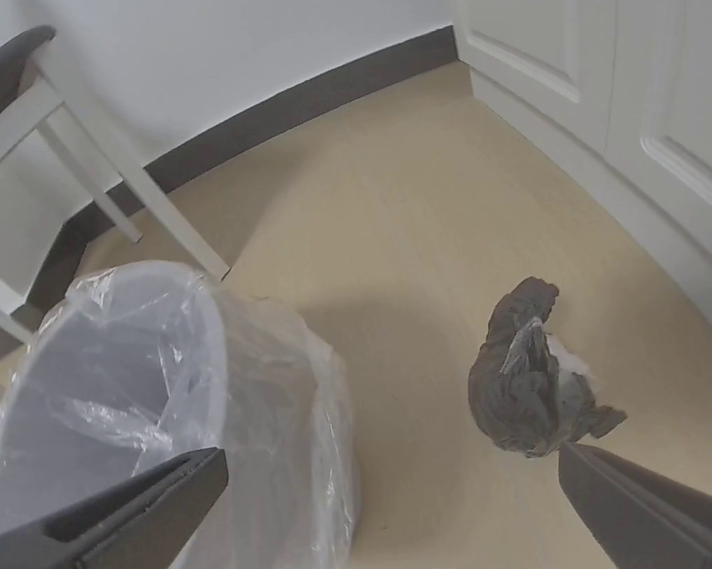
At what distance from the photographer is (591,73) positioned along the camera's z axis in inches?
11.61

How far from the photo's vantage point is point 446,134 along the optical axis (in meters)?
0.614

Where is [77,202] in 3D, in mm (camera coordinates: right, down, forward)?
(-749, -211, 831)

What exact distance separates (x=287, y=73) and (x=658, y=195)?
75.6cm

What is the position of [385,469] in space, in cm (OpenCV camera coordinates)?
(2.6, 17.9, 33.1)

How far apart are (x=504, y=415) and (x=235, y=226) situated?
0.602m

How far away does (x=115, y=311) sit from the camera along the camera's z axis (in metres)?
0.240

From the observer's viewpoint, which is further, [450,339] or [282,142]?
[282,142]

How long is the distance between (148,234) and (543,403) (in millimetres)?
873

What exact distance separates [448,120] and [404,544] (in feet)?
2.184

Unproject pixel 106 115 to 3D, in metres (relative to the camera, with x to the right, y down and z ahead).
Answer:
(-0.583, -0.382, 0.702)

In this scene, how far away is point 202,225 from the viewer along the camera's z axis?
0.717 m

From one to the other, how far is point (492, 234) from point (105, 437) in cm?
46.5

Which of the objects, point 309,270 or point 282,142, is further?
point 282,142

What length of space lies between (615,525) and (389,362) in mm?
338

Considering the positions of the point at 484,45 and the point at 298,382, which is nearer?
the point at 298,382

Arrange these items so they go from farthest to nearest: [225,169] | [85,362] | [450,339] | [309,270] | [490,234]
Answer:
[225,169] > [309,270] > [490,234] > [450,339] > [85,362]

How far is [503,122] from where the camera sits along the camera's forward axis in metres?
0.584

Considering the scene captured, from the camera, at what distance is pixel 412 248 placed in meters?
0.483

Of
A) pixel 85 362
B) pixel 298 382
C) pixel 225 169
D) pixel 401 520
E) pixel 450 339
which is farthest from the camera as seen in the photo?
pixel 225 169

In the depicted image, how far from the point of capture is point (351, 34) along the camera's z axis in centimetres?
70.5

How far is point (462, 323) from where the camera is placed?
39.2 centimetres

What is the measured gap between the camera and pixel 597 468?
70 mm
